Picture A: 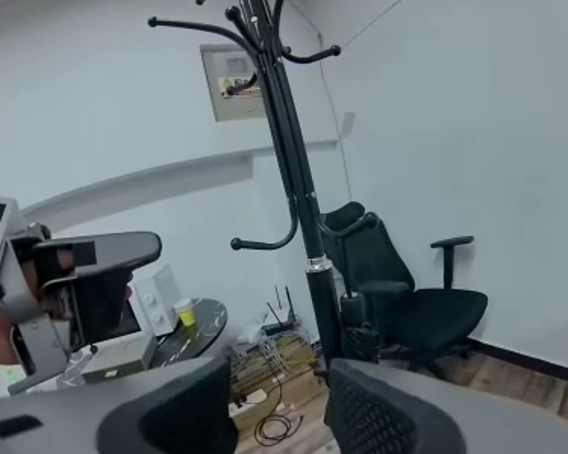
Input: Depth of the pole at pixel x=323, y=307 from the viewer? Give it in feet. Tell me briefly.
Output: 1.3 ft from the camera.
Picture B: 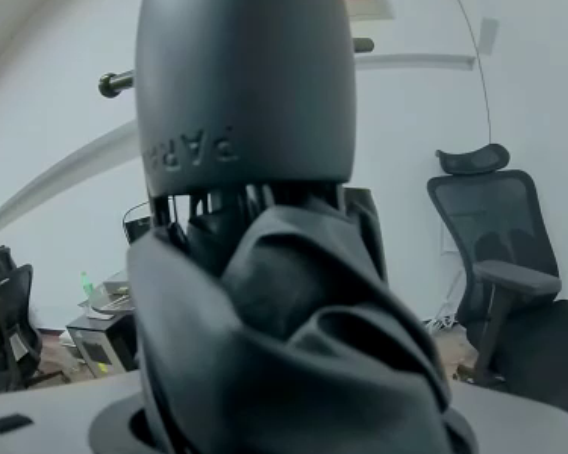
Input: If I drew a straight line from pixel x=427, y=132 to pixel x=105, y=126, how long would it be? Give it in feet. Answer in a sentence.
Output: I'd say 5.6 ft.
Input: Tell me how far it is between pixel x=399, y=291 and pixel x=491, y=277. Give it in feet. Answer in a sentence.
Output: It comes to 2.5 ft.
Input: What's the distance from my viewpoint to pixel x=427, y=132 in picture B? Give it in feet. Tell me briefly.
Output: Roughly 3.1 ft from the viewpoint.
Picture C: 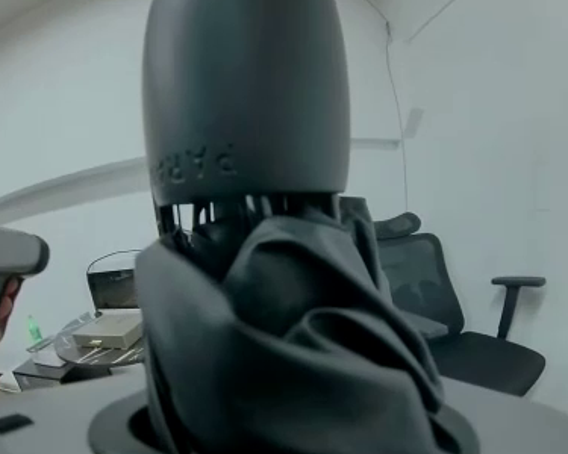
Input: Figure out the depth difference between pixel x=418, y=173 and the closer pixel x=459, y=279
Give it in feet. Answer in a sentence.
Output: It's 0.8 ft farther away.
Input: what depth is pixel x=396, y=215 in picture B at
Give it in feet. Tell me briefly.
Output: Approximately 3.5 ft.
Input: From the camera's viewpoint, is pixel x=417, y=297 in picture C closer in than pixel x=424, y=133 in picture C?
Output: Yes
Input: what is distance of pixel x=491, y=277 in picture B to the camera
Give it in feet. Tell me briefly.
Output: Depth: 1.3 ft.
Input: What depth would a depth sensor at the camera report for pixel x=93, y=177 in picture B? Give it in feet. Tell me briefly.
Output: Approximately 4.2 ft.
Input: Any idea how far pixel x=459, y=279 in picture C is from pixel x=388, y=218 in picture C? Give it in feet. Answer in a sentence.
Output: My estimate is 1.7 ft.
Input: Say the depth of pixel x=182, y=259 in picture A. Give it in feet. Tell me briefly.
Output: 4.2 ft, roughly.
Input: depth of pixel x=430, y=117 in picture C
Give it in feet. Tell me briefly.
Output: Roughly 3.6 ft from the viewpoint.
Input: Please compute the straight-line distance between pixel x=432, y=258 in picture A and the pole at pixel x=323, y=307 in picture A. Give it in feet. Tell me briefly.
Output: Close to 3.7 ft.
